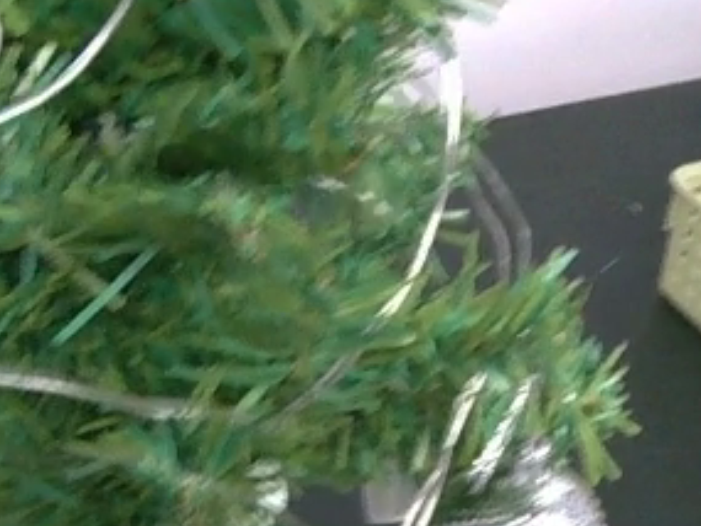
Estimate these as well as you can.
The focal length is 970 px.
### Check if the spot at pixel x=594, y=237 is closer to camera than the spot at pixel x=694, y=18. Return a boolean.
true

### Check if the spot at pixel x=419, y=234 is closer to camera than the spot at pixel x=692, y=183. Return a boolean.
true

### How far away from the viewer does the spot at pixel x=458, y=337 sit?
approximately 22.1 centimetres

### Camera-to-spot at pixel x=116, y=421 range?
approximately 19.3 centimetres

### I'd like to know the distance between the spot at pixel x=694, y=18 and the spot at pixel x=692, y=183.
approximately 36.3 centimetres

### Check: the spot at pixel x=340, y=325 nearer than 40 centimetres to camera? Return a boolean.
true

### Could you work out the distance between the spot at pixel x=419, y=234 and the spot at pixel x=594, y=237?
approximately 45.1 centimetres

